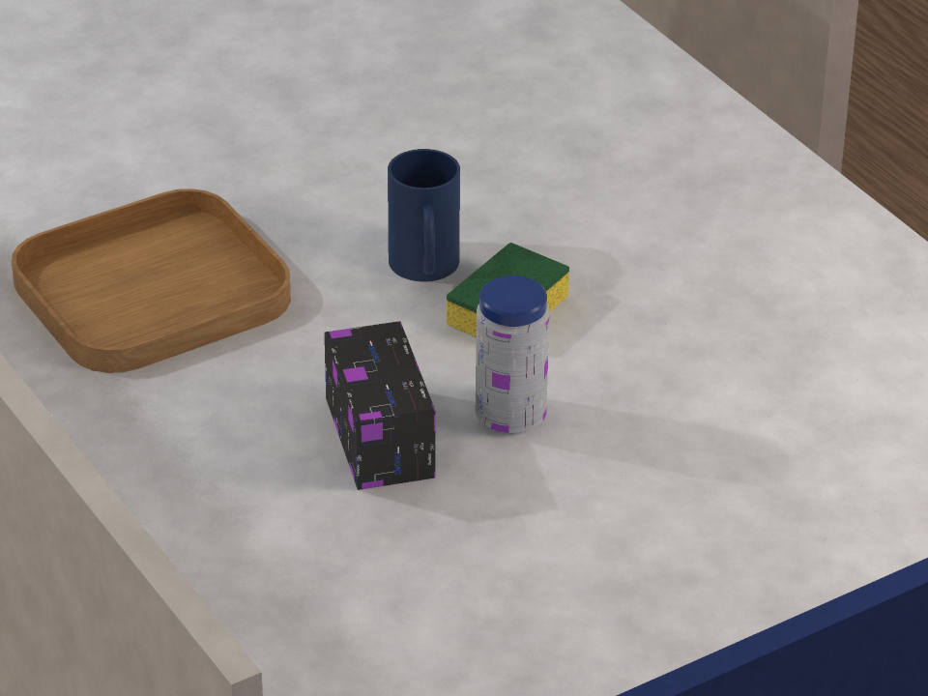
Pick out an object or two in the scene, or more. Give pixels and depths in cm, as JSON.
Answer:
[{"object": "mug", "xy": [423, 215], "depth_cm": 280.7}, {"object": "jar", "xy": [511, 355], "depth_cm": 263.1}]

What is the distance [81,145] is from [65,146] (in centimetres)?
1.7

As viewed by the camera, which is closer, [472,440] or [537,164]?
[472,440]

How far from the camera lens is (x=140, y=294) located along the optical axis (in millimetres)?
2850

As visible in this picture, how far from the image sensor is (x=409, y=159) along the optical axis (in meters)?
2.86

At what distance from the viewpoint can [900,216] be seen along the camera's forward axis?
4223 mm

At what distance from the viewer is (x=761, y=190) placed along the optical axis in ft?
9.85

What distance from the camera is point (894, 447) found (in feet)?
8.80

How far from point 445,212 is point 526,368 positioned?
0.824ft

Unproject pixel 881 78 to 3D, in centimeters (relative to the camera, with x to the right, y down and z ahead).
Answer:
(62.7, -40.5, 450.8)

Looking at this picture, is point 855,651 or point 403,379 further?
point 403,379

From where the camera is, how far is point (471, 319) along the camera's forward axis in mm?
2794

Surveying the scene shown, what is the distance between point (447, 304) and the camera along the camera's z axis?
9.202 ft

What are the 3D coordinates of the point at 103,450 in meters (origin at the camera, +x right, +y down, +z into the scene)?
(-0.321, 0.092, 2.669)

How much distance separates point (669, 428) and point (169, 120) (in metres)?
0.70

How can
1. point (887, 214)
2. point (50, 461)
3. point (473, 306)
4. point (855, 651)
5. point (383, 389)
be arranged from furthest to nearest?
1. point (887, 214)
2. point (473, 306)
3. point (383, 389)
4. point (855, 651)
5. point (50, 461)

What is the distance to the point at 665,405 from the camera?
2727 mm

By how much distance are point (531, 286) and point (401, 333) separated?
0.423ft
